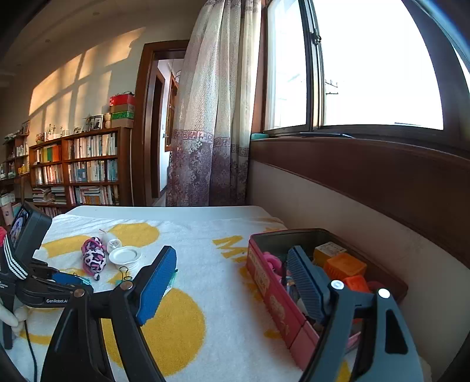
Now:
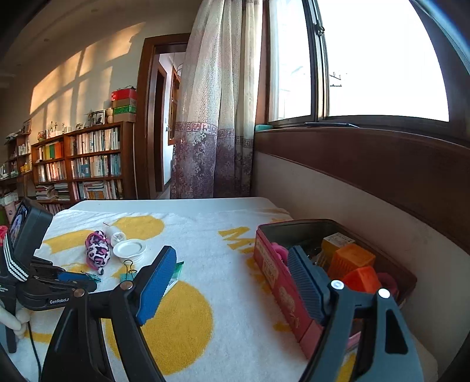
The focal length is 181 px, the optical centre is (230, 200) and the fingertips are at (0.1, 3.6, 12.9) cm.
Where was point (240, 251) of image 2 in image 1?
[233, 260]
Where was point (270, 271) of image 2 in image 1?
[261, 280]
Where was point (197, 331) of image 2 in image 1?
[189, 336]
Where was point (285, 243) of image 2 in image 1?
[278, 252]
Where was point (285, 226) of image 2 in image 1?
[278, 235]
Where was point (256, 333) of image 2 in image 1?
[247, 340]
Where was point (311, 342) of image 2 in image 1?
[301, 348]
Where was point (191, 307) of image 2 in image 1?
[184, 313]
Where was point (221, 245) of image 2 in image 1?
[215, 253]
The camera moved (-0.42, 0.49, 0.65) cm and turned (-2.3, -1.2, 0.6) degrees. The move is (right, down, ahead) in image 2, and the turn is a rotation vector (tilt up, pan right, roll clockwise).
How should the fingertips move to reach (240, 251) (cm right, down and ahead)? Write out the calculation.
Same point in image 1: (233, 260)
Lens distortion: small
With the camera's turn undone = (233, 260) rotated by (2.3, 1.2, -0.6) degrees = (237, 252)
Shift in x = 237 − 240 = -3 px, too small to triangulate
Estimated depth ≈ 32.5 cm
Right of the camera ≈ 1.8 cm
Down from the camera ≈ 9.5 cm
Offset = (right, down, depth) − fingertips = (1.8, 9.5, 32.5) − (0.1, 3.6, 12.9) = (1.7, 5.9, 19.6) cm
Is that point where the fingertips would close? no
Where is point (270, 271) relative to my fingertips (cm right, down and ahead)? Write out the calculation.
Same point in image 1: (261, 280)
Lens distortion: small
With the camera's turn undone = (261, 280) rotated by (2.3, 1.2, -0.6) degrees = (265, 271)
Shift in x = 265 − 270 = -5 px, too small to triangulate
Estimated depth ≈ 23.5 cm
Right of the camera ≈ 5.5 cm
Down from the camera ≈ 9.9 cm
Offset = (right, down, depth) − fingertips = (5.5, 9.9, 23.5) − (0.1, 3.6, 12.9) = (5.4, 6.3, 10.6) cm
Is that point where the fingertips would close? no
